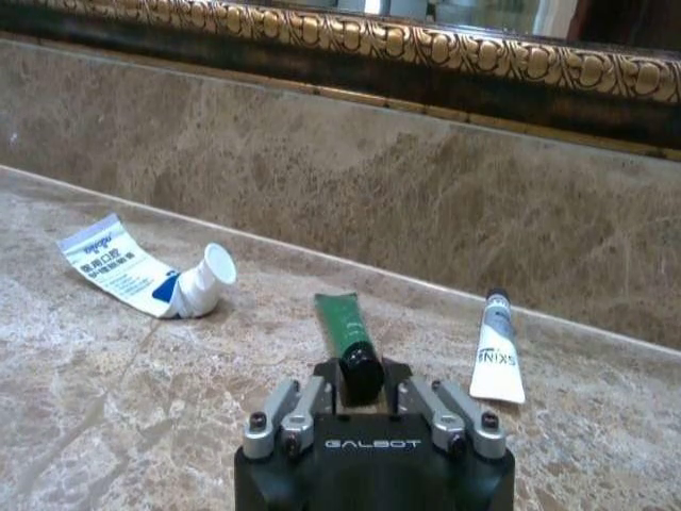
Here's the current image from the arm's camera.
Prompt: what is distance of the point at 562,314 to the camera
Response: Around 33.1 cm.

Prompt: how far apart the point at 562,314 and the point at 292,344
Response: Somewhere around 26.0 cm.

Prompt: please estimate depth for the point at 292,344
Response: Somewhere near 25.3 cm.

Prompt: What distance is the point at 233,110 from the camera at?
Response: The camera is 36.5 cm from the point at 233,110.

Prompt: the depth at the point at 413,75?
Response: It's roughly 30.9 cm from the lens.

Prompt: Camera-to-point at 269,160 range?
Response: Somewhere near 36.8 cm.

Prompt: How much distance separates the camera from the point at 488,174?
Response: Maybe 31.8 cm.

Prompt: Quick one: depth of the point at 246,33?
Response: About 33.2 cm.

